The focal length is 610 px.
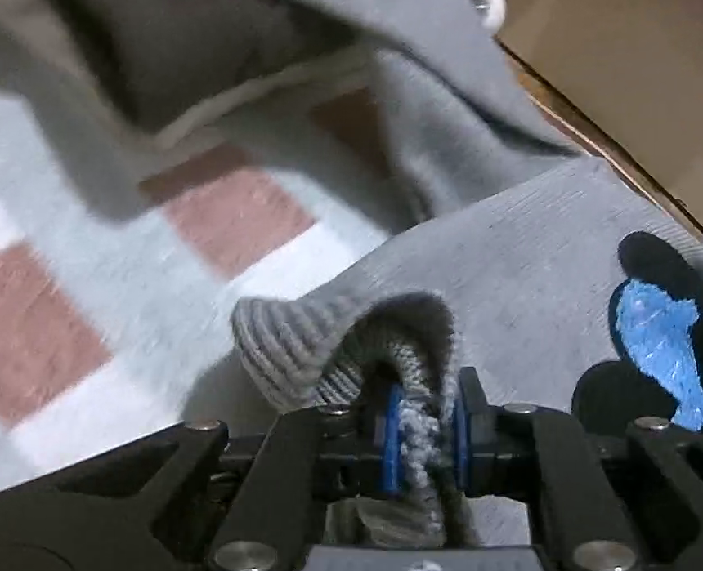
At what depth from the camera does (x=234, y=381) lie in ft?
0.789

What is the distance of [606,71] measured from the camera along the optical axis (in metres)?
0.527

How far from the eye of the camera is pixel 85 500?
70 millimetres

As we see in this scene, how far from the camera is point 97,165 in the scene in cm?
27.5

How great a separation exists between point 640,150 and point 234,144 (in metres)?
0.414

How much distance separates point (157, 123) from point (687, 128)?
48.6cm

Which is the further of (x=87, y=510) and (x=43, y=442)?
(x=43, y=442)

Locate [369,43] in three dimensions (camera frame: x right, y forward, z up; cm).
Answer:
(0.7, 27.4, 11.4)

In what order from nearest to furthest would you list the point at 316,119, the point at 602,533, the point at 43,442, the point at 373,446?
the point at 602,533 < the point at 373,446 < the point at 43,442 < the point at 316,119

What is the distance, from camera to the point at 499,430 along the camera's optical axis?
0.346ft

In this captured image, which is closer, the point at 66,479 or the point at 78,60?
the point at 66,479

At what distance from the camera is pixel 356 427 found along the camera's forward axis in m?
0.109

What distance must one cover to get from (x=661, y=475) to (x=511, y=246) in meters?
0.215

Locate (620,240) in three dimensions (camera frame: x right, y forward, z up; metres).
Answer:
(0.142, 0.301, 0.023)

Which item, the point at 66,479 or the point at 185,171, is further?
the point at 185,171

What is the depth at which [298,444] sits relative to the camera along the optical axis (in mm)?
93

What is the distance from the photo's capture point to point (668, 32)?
18.57 inches

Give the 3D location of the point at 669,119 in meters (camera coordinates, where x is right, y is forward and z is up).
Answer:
(0.301, 0.510, 0.157)

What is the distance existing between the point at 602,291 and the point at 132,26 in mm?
248

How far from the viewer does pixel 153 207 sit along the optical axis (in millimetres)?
275

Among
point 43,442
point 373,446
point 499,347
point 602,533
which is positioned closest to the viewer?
point 602,533

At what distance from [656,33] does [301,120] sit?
359 mm

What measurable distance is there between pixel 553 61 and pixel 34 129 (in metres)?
0.483
